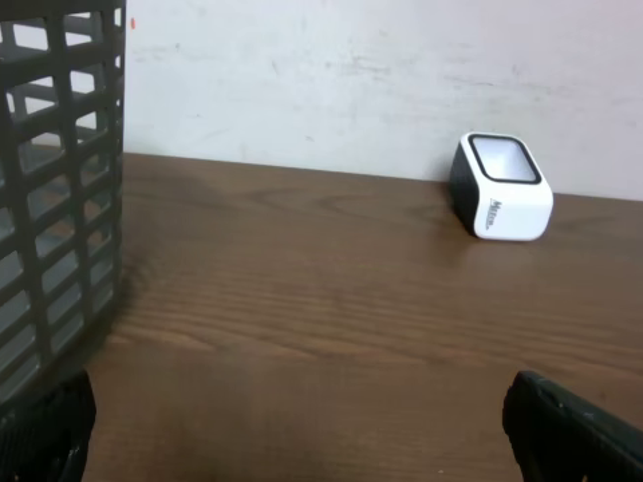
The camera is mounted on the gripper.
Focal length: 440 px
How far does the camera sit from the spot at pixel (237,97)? 22.1 in, roughly.
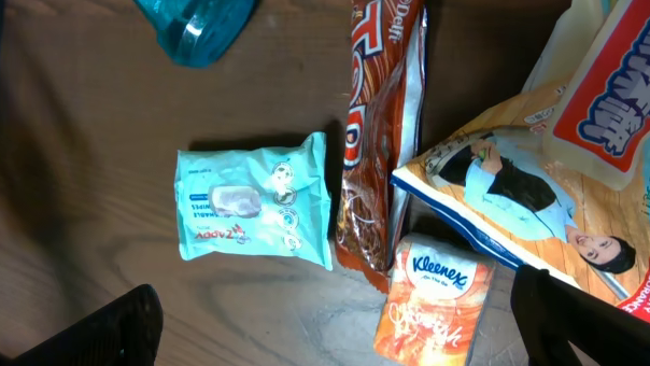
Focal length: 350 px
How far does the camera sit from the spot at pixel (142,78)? 11.3 in, roughly.
